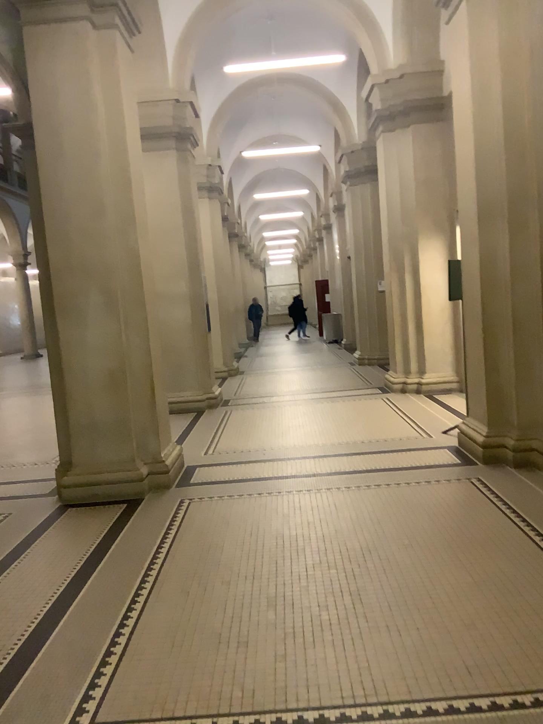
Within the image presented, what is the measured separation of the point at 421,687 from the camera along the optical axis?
234 cm

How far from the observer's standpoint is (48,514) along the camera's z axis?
183 inches

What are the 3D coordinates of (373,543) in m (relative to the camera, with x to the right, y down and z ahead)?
(0.64, 1.17, 3.69)

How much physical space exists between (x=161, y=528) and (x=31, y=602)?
1.10 m

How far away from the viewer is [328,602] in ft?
9.91

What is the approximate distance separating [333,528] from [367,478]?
3.50 feet

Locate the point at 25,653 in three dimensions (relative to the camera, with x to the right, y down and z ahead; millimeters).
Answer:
(-1135, 1387, 2773)

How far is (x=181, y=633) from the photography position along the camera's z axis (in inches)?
112

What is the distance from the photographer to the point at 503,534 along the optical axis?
366cm

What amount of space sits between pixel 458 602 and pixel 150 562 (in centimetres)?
182

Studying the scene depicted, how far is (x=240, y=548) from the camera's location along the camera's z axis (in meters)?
3.79

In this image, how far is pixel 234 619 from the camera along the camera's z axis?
293cm

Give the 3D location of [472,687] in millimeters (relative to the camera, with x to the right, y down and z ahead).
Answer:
(780, 1286, 2309)

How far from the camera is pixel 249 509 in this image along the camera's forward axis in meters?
4.49

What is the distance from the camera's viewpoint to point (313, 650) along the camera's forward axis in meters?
2.62
